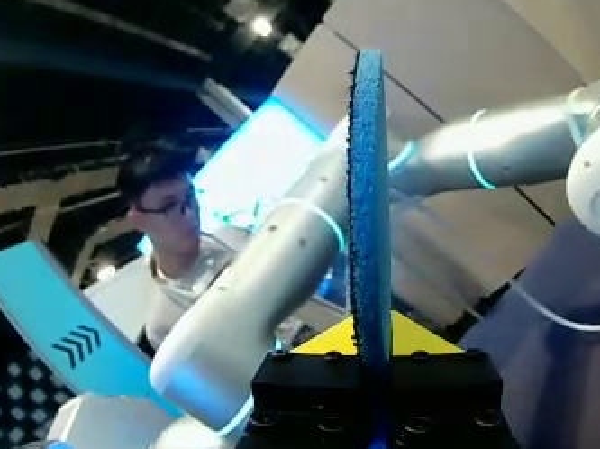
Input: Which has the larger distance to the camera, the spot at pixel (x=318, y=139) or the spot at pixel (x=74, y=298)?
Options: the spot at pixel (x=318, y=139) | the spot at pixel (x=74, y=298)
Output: the spot at pixel (x=74, y=298)
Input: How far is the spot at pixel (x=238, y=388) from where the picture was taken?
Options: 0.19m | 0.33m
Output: 0.33m
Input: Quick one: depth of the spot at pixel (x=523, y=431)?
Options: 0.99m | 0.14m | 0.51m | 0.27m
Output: 0.51m
